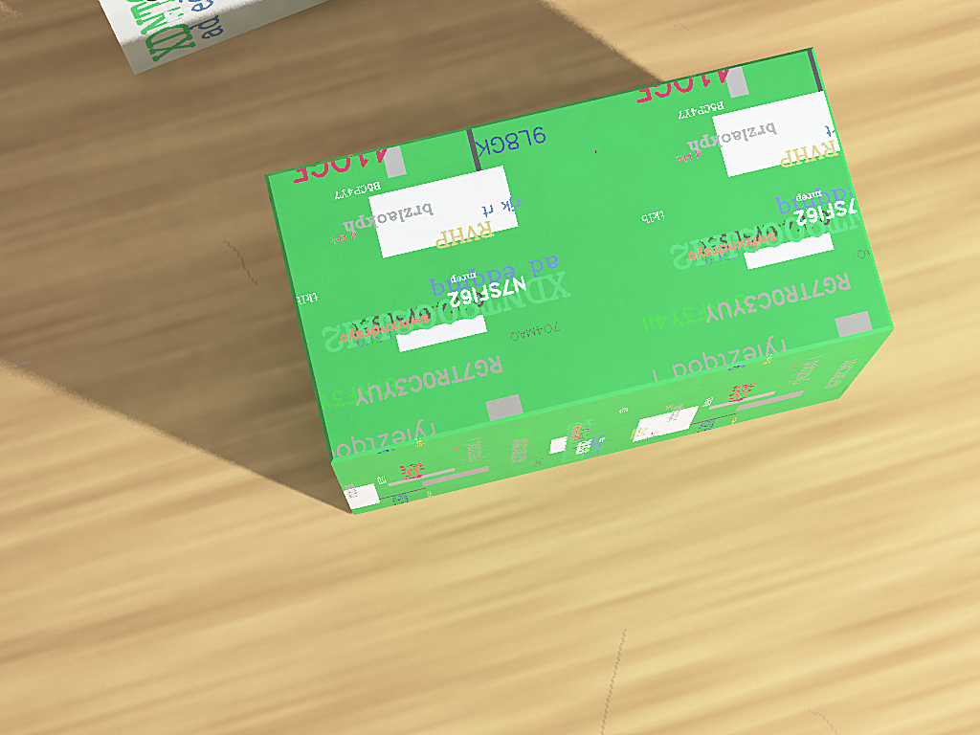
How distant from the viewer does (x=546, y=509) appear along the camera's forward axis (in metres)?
0.534

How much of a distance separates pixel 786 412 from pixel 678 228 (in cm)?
8.7

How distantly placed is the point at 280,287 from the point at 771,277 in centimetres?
13.5

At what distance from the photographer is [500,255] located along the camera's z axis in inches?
18.36

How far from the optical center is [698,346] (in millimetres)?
462

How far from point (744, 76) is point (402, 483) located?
11.8cm

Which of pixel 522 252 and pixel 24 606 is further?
pixel 24 606

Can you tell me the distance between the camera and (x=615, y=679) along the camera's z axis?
1.724 ft

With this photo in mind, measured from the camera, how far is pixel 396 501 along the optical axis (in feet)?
1.730

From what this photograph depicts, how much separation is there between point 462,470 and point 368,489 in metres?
0.022

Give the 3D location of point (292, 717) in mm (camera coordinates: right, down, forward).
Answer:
(-46, 81, 524)

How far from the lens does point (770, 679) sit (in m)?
0.525

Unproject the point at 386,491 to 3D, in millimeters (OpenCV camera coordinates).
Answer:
(-23, 28, 510)

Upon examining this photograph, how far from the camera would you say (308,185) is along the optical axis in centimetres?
47.0

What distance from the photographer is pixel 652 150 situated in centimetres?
47.1

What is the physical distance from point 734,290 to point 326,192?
0.087 m

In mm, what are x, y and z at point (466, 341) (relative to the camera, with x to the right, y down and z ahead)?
(-5, -5, 463)

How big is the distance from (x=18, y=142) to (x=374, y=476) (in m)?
0.137

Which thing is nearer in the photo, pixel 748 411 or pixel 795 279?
pixel 795 279

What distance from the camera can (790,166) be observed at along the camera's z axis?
1.542 feet
